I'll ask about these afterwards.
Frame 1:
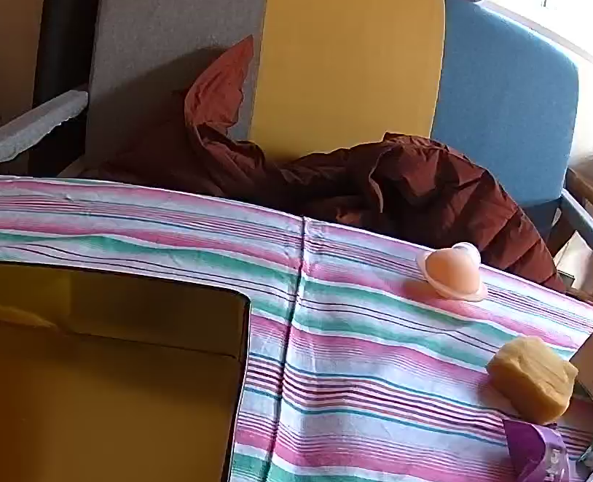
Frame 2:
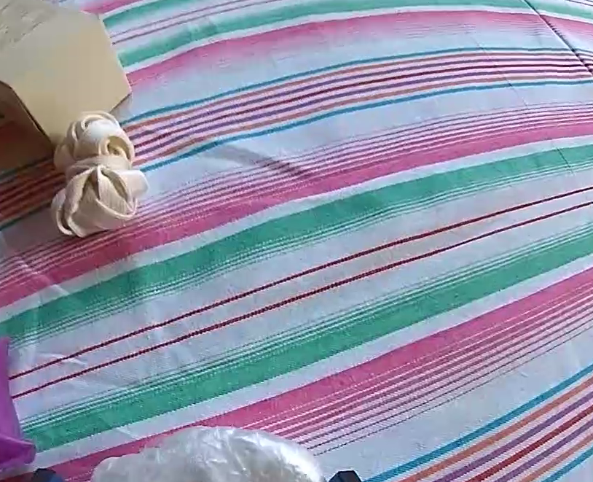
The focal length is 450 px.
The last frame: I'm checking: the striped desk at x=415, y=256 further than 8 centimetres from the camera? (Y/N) Y
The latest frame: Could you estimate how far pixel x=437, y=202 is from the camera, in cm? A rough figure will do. 19
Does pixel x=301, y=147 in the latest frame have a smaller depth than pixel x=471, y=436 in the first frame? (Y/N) Y
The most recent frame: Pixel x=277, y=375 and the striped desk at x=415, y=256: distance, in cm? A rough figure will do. 7
